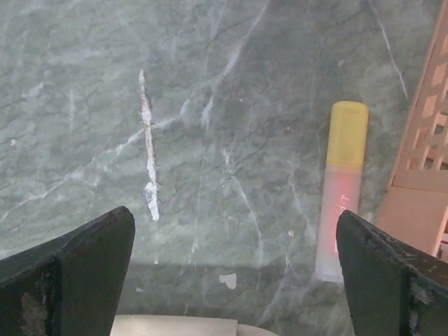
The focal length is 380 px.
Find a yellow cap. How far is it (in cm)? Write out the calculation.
Location: (348, 134)
Edge pixels: (344, 165), (351, 101)
Size in the image = √((351 − 344)² + (165 − 101)²) = 64 px
Real size ≈ 4.0 cm
Depth = focal length × real size ÷ size in the image = 380 × 4.0 ÷ 64 = 23.8 cm
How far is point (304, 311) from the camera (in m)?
0.258
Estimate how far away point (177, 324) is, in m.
0.222
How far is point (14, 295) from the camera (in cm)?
7.3
